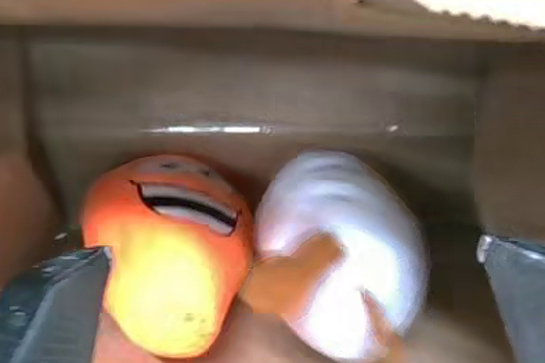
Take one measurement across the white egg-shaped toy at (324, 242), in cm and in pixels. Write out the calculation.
Actual size ≈ 7.2 cm
Edges: (269, 187), (408, 326)
Size in pixels = √((408 − 269)² + (326 − 187)²) = 197 px
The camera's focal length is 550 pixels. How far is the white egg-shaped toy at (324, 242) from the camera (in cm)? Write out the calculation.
Depth = focal length × actual size ÷ size in pixels = 550 × 7.2 ÷ 197 = 20.1 cm
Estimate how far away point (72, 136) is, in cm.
23.9
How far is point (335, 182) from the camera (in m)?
0.202
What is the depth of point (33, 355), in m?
0.068
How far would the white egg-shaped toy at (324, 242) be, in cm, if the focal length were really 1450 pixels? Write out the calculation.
Depth = focal length × actual size ÷ size in pixels = 1450 × 7.2 ÷ 197 = 53.0 cm
